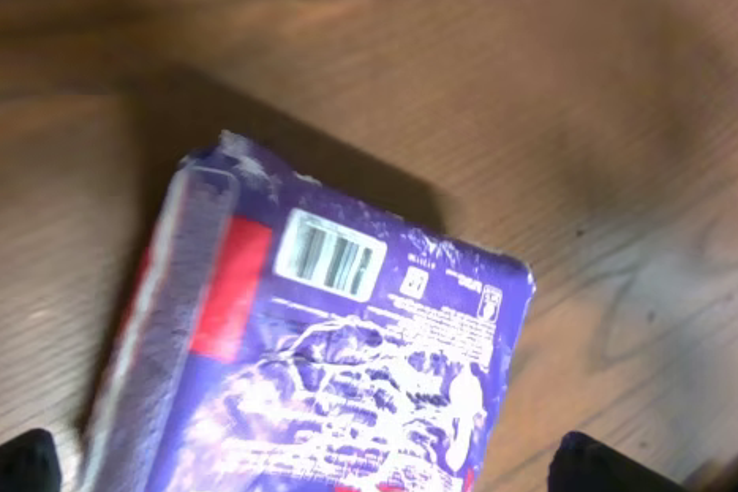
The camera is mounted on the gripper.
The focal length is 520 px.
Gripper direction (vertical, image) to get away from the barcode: down.
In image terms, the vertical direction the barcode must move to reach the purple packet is down.
